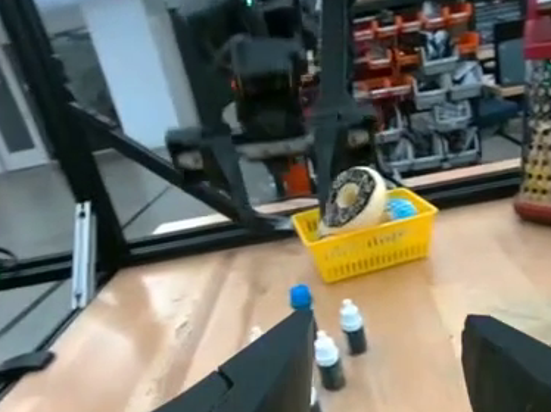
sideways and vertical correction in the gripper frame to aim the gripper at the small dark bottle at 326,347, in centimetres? Go 2.1 centimetres to the left and 14.2 centimetres down.
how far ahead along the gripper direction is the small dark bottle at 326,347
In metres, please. Close to 0.214 metres.
